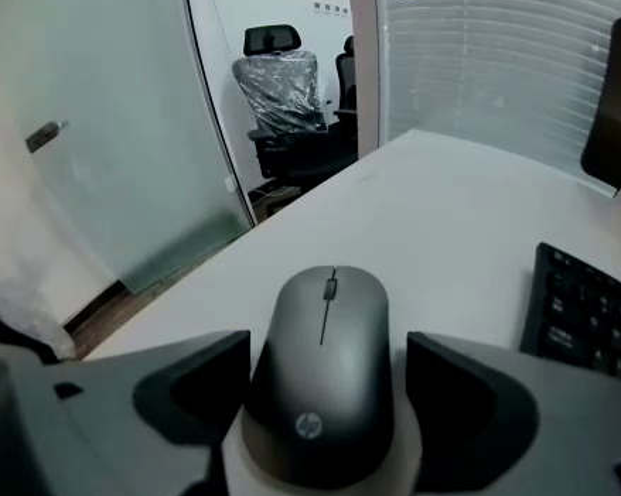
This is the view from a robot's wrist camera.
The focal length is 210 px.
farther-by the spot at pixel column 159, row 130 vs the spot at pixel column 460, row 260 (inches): 27.3
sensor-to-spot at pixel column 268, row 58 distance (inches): 37.0
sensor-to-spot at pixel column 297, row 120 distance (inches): 45.5
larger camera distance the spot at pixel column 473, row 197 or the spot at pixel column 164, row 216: spot at pixel column 164, row 216
